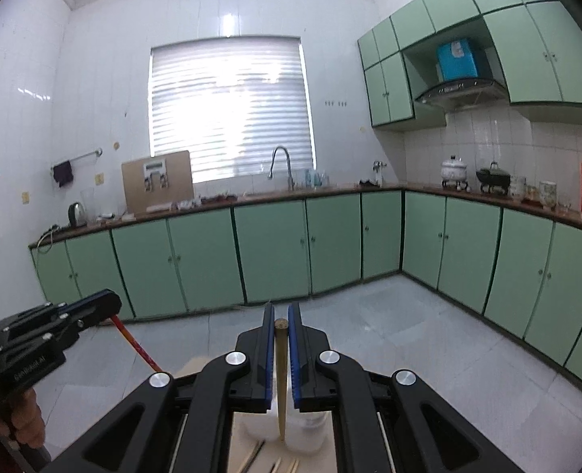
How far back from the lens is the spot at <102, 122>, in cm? 153.9 centimetres.
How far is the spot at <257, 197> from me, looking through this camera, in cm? 168.2 centimetres.
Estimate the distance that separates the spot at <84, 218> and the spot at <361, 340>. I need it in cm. 226.4 centimetres.
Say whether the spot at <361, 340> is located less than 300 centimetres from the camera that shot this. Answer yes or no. Yes.
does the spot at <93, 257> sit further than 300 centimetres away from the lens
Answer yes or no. No.
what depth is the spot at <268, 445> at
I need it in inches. 12.4 inches.
